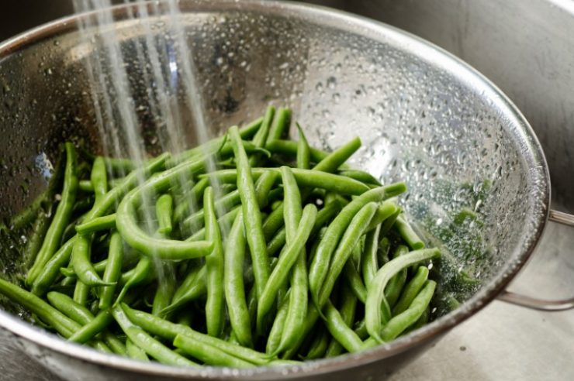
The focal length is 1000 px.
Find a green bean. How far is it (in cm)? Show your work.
Location: (299, 264)
Edge pixels: (288, 166), (294, 343)
Size in the image = sqrt((294 - 288)^2 + (343 - 166)^2) = 177 px
Actual size: about 9.3 cm
Depth = focal length * actual size / size in the image = 1000 * 9.3 / 177 = 52.5 cm
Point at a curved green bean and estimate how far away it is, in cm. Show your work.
Location: (250, 212)
Edge pixels: (236, 127), (260, 299)
Size in the image = sqrt((260 - 236)^2 + (299 - 127)^2) = 174 px
Actual size: about 9.7 cm
Depth = focal length * actual size / size in the image = 1000 * 9.7 / 174 = 55.7 cm
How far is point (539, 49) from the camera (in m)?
0.67
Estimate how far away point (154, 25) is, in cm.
66.6
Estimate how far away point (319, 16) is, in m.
0.67
